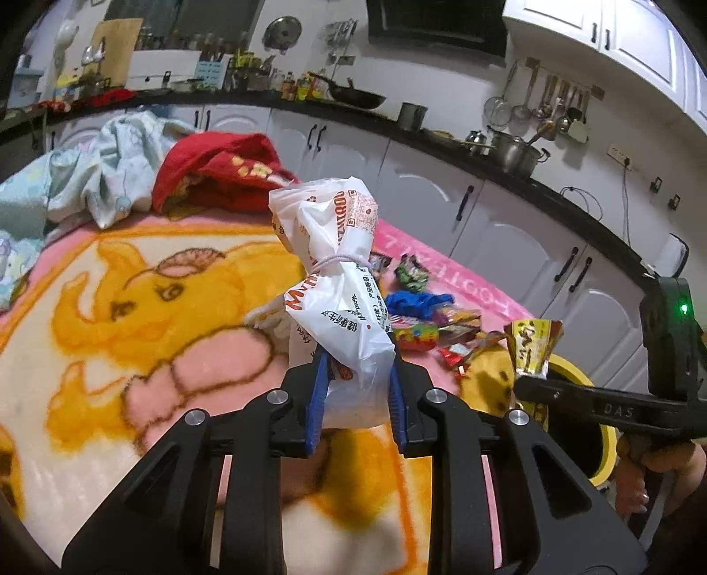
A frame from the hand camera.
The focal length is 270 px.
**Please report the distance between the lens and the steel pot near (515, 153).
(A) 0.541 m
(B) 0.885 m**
B

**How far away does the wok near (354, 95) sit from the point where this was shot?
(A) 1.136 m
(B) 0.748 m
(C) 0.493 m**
A

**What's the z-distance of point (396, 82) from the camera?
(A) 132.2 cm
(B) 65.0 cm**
A

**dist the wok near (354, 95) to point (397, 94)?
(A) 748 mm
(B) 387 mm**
B

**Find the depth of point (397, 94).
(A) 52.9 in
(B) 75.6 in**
A

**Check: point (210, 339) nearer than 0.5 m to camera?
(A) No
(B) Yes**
B

